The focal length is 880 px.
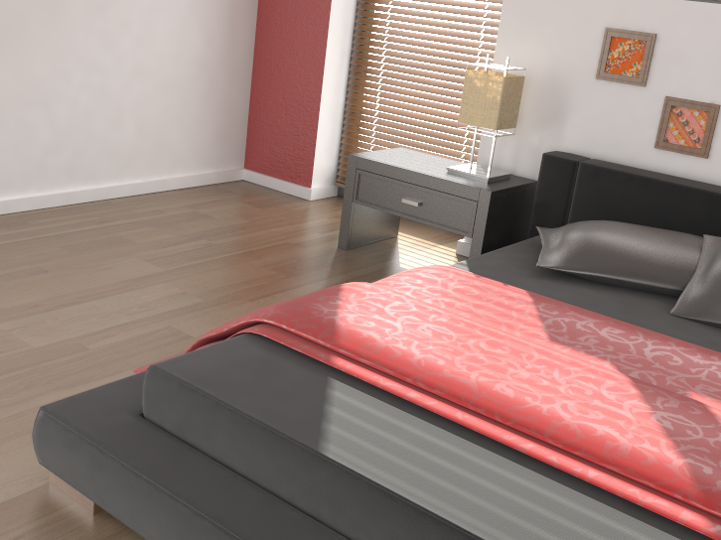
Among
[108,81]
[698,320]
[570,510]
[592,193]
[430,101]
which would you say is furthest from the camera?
[430,101]

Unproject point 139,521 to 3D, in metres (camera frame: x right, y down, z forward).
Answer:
(-0.43, 0.49, 1.71)

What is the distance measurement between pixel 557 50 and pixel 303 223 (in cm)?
141

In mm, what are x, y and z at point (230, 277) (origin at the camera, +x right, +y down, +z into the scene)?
(-497, 28, 3361)

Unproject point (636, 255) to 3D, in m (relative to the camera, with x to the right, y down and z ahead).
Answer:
(0.86, -0.05, 2.80)

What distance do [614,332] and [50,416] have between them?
1.40 metres

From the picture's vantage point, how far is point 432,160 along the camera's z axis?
3.86 metres

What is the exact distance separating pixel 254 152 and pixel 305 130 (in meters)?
0.39

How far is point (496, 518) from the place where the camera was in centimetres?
149

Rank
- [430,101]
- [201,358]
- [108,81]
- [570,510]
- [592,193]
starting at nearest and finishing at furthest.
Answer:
[570,510] → [201,358] → [592,193] → [108,81] → [430,101]

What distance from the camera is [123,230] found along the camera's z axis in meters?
3.75

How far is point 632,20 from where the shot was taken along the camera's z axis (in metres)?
3.39

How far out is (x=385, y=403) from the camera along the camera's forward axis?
72.2 inches

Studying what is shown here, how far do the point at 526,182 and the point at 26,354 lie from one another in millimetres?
2091

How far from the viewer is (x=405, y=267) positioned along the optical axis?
12.3 feet

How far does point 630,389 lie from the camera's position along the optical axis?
6.34ft

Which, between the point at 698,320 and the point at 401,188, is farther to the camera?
the point at 401,188

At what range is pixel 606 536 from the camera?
1483 mm

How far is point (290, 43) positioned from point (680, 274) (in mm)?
2552

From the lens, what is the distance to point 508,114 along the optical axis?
11.6 feet

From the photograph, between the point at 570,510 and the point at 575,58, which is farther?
the point at 575,58

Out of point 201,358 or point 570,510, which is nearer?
point 570,510

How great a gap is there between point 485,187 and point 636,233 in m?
0.72
